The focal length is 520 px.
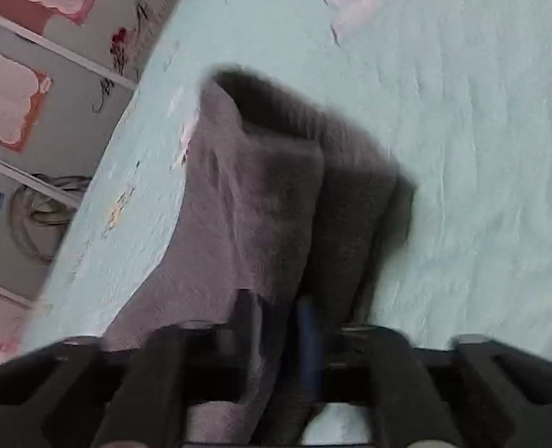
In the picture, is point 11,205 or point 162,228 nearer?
point 162,228

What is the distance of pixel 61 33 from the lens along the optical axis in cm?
218.9

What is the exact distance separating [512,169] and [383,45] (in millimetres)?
127

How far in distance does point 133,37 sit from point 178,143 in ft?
6.295

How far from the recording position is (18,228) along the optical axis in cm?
252.4

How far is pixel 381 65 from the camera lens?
0.241 meters

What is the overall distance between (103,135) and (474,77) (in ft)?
8.179

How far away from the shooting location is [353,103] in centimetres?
25.2

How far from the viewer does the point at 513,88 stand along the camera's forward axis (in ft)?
0.498

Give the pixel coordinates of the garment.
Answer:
(258, 197)

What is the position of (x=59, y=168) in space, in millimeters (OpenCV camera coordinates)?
(-1086, -264, 2469)

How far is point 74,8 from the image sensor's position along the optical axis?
2154 millimetres

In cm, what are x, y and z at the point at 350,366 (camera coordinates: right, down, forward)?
(1.3, 2.6, 9.2)

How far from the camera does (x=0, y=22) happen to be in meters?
2.090

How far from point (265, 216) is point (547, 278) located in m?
0.076

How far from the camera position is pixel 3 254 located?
8.371 ft

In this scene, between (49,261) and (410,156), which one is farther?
(49,261)

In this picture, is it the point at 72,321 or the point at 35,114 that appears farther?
the point at 35,114
